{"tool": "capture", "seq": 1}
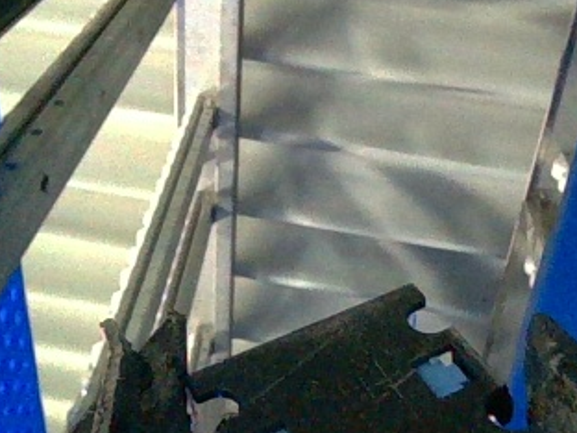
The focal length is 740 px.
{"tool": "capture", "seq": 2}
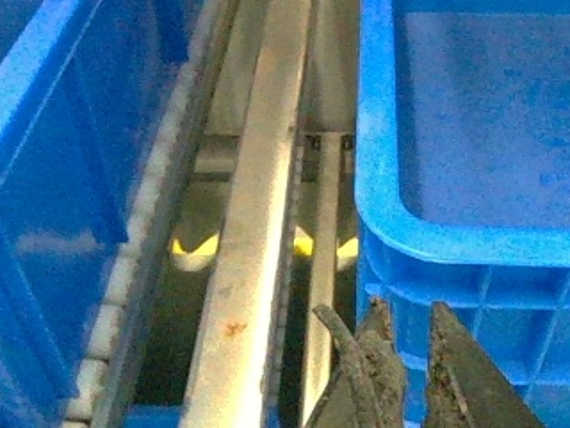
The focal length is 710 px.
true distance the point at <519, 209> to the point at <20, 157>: 312 mm
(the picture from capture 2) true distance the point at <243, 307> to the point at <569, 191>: 238 mm
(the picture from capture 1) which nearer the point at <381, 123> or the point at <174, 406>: The point at <174, 406>
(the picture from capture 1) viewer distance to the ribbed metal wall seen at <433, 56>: 1142 mm
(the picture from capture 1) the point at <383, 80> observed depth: 1176 mm
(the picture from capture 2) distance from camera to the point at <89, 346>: 416 mm
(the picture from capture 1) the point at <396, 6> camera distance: 1106 mm
